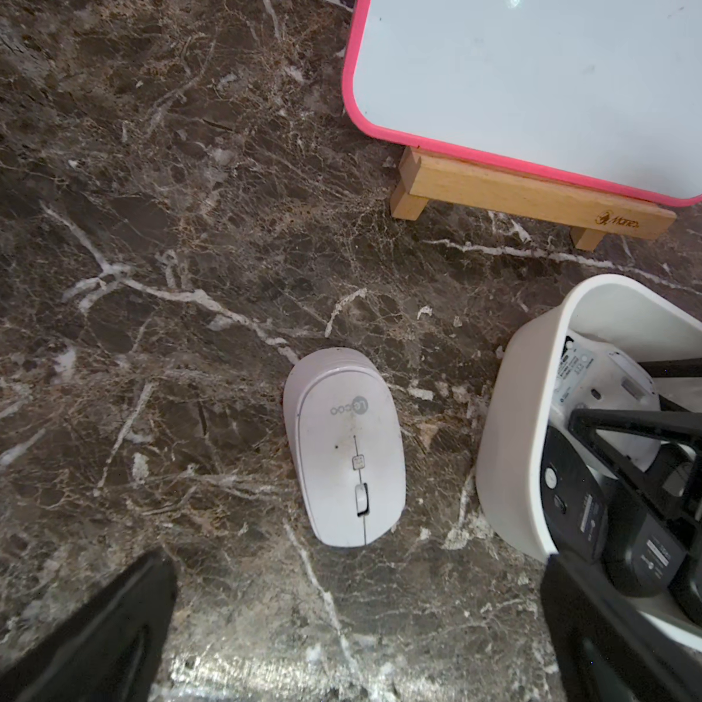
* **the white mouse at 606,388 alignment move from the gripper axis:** 16 cm to the right / 4 cm down
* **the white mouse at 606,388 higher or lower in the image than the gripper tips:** higher
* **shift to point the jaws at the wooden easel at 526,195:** 10 cm to the right / 6 cm up
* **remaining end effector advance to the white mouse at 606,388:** 15 cm
